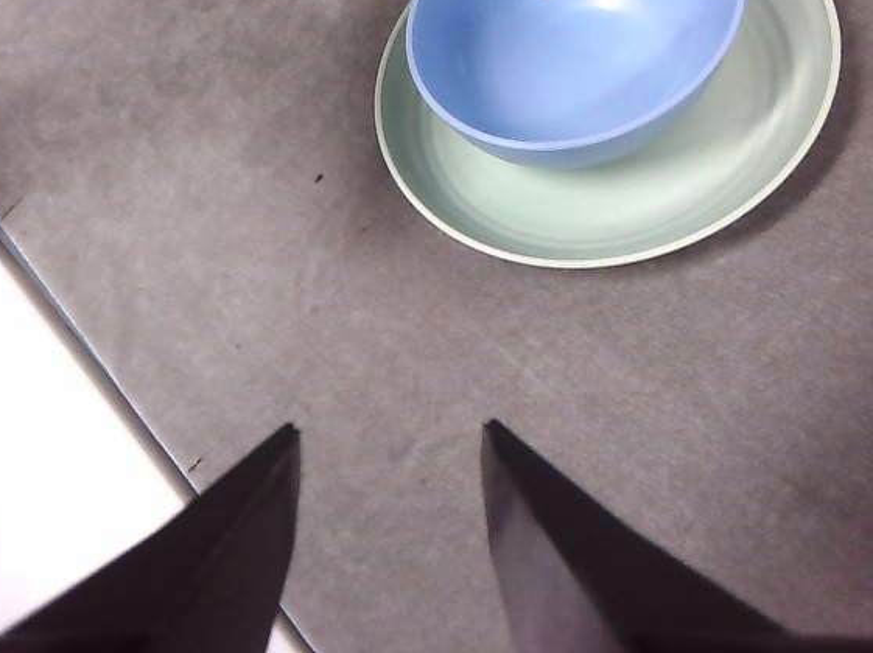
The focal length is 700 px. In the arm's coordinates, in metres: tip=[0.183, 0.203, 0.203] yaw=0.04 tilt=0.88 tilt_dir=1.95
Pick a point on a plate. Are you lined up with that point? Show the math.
Plate: pixel (635, 209)
Where the gripper would land if it went straight down: (556, 539)
Offset right in the picture: about 0.048 m
Offset up in the picture: about 0.129 m
Picture right, in the arm's axes = (cos(yaw), sin(yaw)) = (cos(0.04), sin(0.04)) = (0.999, 0.040)
Picture up, in the arm's axes = (-sin(yaw), cos(yaw)) = (-0.040, 0.999)
Move = offset right * picture right + offset up * picture up = 0.048 * (0.999, 0.040) + 0.129 * (-0.040, 0.999) = (0.043, 0.131) m
Target = tip + move = (0.183, 0.203) + (0.043, 0.131) = (0.226, 0.334) m
Distance to move = sqrt(0.043^2 + 0.131^2) = 0.138 m
Lined up (within 0.02 m)? 0.138 >= 0.02, so no
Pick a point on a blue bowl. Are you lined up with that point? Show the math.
Blue bowl: pixel (567, 30)
Where the gripper would land if it went straight down: (556, 539)
Offset right in the picture: about 0.030 m
Offset up in the picture: about 0.234 m
Picture right, in the arm's axes = (cos(yaw), sin(yaw)) = (cos(0.04), sin(0.04)) = (0.999, 0.040)
Picture up, in the arm's axes = (-sin(yaw), cos(yaw)) = (-0.040, 0.999)
Move = offset right * picture right + offset up * picture up = 0.030 * (0.999, 0.040) + 0.234 * (-0.040, 0.999) = (0.021, 0.235) m
Target = tip + move = (0.183, 0.203) + (0.021, 0.235) = (0.204, 0.438) m
Distance to move = sqrt(0.021^2 + 0.235^2) = 0.236 m
Lined up (within 0.02 m)? 0.236 >= 0.02, so no
